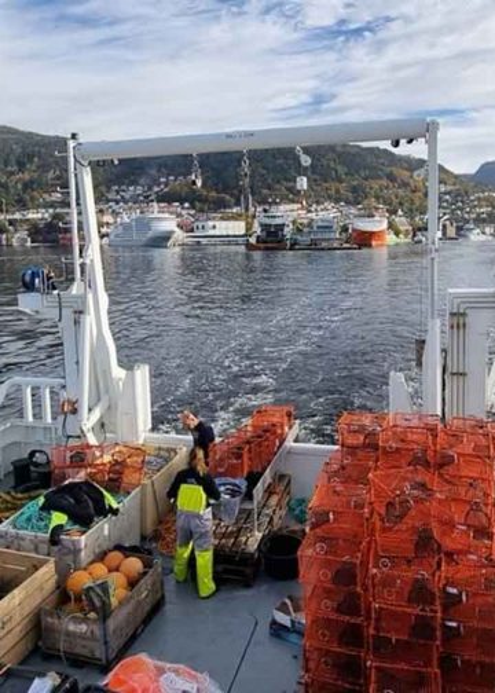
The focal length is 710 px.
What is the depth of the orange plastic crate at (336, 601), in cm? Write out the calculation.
Opposite edges: (303, 598), (361, 603)
Actual span ≈ 34.1 cm
Span in the image = √((361 - 303)² + (603 - 598)²) = 58 px
Distance = focal length × actual span / span in the image = 710 × 34.1 / 58 = 417.4 cm
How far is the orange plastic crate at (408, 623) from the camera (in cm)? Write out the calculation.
Opposite edges: (371, 619), (437, 627)
Actual span ≈ 36.2 cm
Span in the image = √((437 - 371)² + (627 - 619)²) = 66 px
Distance = focal length × actual span / span in the image = 710 × 36.2 / 66 = 389.4 cm
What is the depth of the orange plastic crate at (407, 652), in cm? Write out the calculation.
Opposite edges: (370, 647), (437, 657)
Actual span ≈ 37.1 cm
Span in the image = √((437 - 370)² + (657 - 647)²) = 68 px
Distance = focal length × actual span / span in the image = 710 × 37.1 / 68 = 387.4 cm
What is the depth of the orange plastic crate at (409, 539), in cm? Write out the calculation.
Opposite edges: (374, 544), (436, 540)
Actual span ≈ 34.8 cm
Span in the image = √((436 - 374)² + (544 - 540)²) = 62 px
Distance = focal length × actual span / span in the image = 710 × 34.8 / 62 = 398.5 cm
